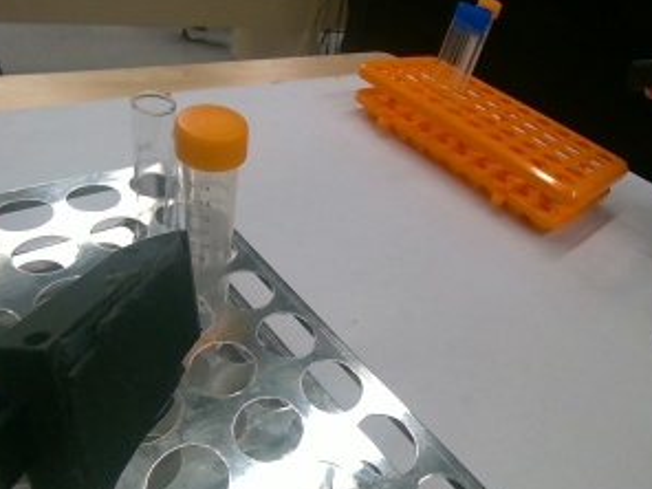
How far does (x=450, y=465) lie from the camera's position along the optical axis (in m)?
0.134

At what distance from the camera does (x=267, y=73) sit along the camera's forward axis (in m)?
0.561

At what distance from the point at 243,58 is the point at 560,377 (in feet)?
7.214

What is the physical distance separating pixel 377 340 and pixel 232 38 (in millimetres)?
2308

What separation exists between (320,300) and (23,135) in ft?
0.782

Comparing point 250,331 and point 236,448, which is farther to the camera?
point 250,331

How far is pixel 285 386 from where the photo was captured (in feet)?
0.474

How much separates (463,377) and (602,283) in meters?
0.164

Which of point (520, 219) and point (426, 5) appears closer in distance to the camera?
point (520, 219)

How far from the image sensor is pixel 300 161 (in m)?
0.388

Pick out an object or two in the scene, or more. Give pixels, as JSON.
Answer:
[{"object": "uncapped clear tube", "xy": [150, 142]}]

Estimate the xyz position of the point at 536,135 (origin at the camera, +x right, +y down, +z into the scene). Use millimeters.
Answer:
(187, -97, 406)

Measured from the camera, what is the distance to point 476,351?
0.868 ft

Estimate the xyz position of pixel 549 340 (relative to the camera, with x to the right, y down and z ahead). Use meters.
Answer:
(0.138, 0.059, 0.282)

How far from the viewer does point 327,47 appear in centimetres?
187.0

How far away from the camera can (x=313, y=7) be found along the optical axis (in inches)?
70.17

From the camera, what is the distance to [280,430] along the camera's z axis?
0.440 ft

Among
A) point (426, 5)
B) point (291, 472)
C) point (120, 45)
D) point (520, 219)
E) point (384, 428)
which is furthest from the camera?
point (120, 45)
